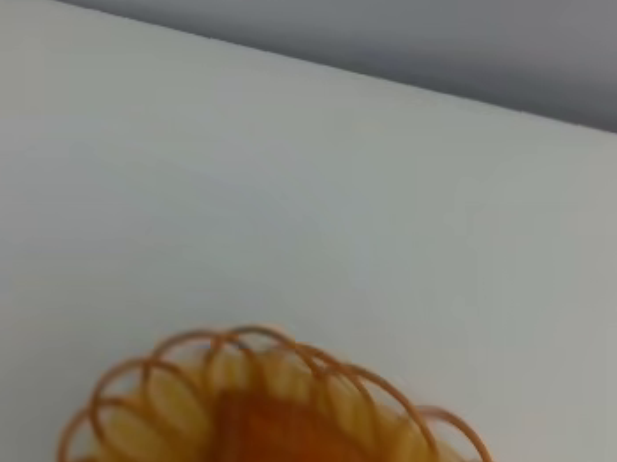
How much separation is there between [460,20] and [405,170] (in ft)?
0.261

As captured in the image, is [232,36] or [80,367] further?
[232,36]

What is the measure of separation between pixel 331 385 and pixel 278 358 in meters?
0.025

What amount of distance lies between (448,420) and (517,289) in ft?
0.251

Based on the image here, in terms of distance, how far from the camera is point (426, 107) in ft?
1.817

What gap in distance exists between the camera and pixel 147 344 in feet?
1.601

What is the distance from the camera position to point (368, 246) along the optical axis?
509mm

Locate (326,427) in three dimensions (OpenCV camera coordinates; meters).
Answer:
(0.007, 0.075, 0.410)

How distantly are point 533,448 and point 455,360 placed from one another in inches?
2.01

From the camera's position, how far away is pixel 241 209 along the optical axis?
0.529m

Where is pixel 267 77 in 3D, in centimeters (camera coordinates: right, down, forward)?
(-2.2, -8.4, 57.8)

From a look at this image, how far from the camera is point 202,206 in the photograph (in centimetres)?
53.2

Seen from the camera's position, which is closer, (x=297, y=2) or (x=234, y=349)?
(x=234, y=349)

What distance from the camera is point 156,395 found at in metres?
0.450

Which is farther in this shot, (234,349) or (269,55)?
(269,55)

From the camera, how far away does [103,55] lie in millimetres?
599

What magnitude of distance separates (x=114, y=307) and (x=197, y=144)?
102 mm

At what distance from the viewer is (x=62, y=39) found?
0.610 m

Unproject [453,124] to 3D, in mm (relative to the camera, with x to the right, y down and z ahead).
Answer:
(75, -55, 546)

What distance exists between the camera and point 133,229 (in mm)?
528

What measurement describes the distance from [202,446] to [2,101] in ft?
0.839
